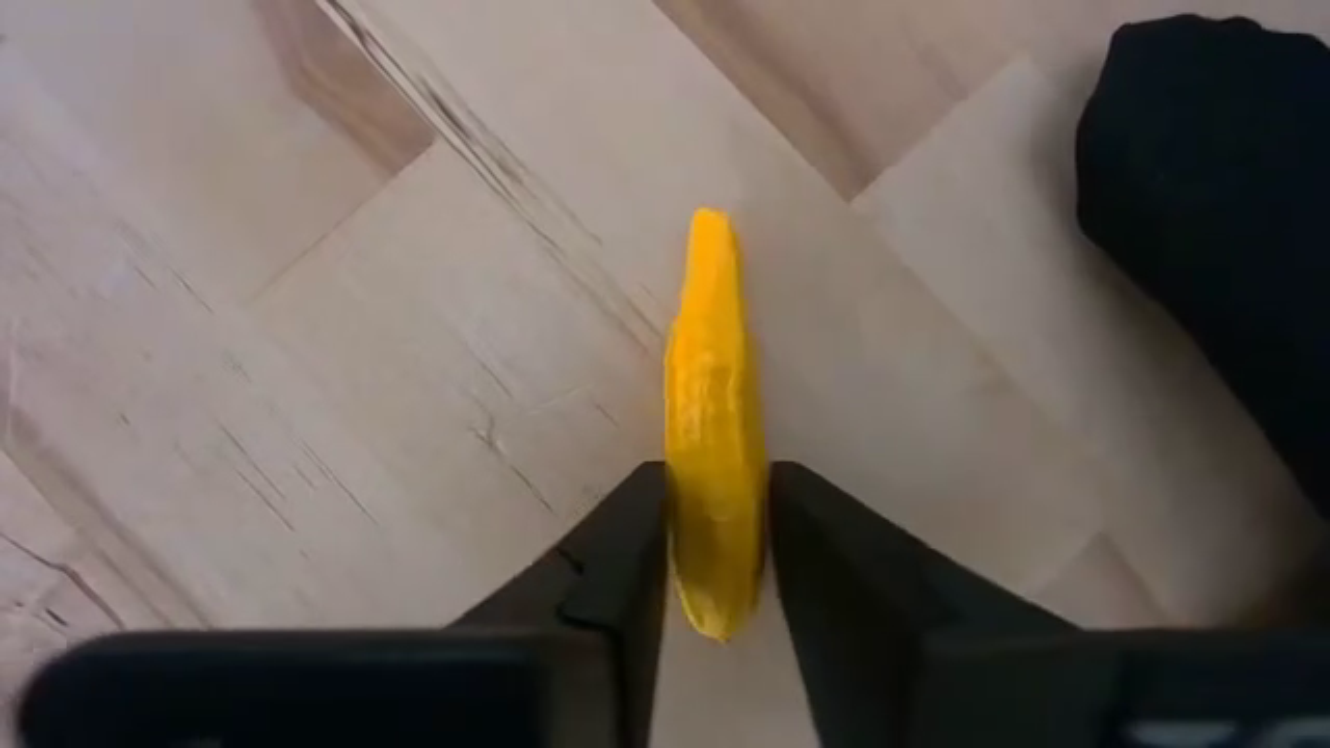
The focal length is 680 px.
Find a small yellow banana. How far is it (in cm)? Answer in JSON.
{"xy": [713, 404], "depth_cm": 9.8}
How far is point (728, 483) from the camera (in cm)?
9.7
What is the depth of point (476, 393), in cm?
11.3
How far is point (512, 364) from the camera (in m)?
0.114
